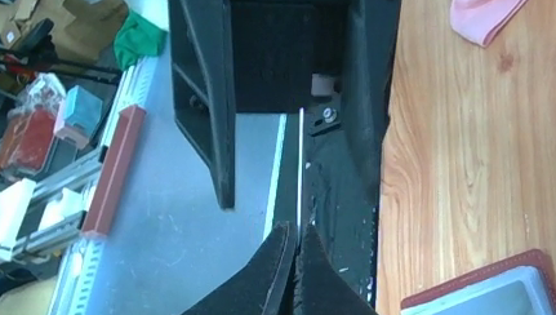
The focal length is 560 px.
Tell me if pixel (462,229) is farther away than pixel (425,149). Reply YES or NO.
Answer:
NO
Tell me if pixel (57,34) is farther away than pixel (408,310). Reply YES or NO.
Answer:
YES
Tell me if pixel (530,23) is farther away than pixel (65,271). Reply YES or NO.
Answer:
NO
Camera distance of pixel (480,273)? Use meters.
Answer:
around 0.343 meters
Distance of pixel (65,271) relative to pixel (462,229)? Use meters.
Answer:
around 0.640 meters
